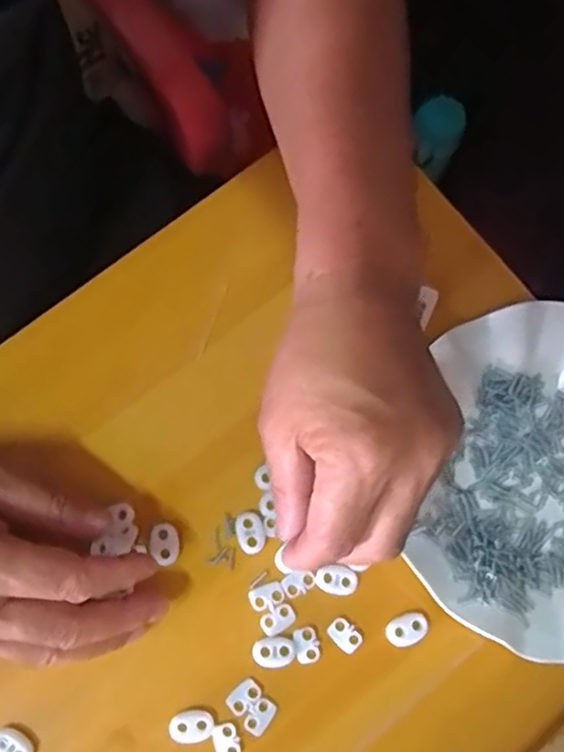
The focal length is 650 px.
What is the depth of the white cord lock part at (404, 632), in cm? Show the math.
Endpoints: (384, 629), (428, 629)
Actual size ≈ 2.4 cm
Size in pixels = 428 − 384 = 44 px
Depth = focal length × actual size / size in pixels = 650 × 2.4 / 44 = 35.5 cm
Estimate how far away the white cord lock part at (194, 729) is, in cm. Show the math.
Endpoints: (168, 726), (214, 726)
Actual size ≈ 2.4 cm
Size in pixels = 214 − 168 = 46 px
Depth = focal length × actual size / size in pixels = 650 × 2.4 / 46 = 33.9 cm
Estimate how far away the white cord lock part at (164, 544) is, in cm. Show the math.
Endpoints: (164, 521), (164, 567)
Actual size ≈ 2.5 cm
Size in pixels = 567 − 521 = 46 px
Depth = focal length × actual size / size in pixels = 650 × 2.5 / 46 = 35.3 cm
